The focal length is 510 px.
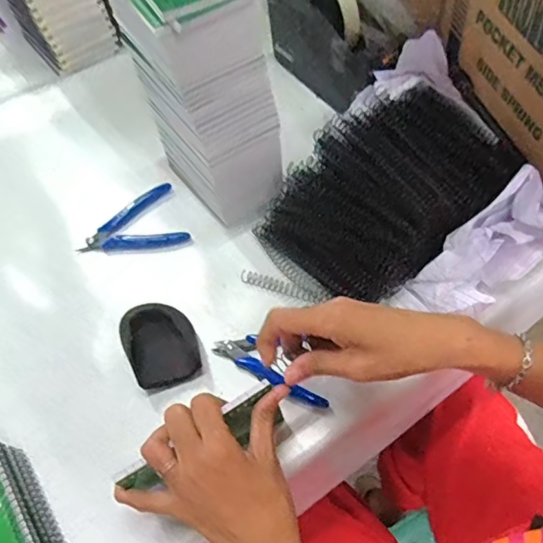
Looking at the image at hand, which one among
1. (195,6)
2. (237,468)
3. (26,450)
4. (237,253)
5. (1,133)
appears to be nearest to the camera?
(237,468)

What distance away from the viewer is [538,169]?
496 millimetres

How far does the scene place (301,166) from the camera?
0.544 meters

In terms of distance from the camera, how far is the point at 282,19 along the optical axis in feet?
2.162

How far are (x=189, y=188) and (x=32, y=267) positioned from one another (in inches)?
7.49

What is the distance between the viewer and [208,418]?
0.359m

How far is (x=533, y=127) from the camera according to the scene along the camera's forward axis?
1.610ft

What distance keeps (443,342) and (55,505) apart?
34.2 cm

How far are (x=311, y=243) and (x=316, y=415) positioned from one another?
0.576ft

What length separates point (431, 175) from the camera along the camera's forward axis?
1.608ft

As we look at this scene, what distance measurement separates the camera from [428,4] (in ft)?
1.972

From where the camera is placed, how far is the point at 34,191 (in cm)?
64.1

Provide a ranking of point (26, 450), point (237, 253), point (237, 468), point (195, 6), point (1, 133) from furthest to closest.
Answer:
point (1, 133)
point (237, 253)
point (26, 450)
point (195, 6)
point (237, 468)

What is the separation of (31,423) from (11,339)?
0.321ft

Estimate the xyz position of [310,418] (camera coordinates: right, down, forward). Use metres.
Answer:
(0.035, 0.131, 0.438)

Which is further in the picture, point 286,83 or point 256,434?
point 286,83

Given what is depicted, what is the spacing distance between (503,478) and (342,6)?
571 mm

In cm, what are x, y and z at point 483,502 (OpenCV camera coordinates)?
(24.9, 27.0, 54.4)

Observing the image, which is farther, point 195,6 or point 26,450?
point 26,450

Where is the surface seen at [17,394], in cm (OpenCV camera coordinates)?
(-24.0, 11.9, 49.5)

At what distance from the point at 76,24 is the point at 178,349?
47.2cm

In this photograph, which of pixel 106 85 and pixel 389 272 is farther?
pixel 106 85

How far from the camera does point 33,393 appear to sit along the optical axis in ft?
1.616
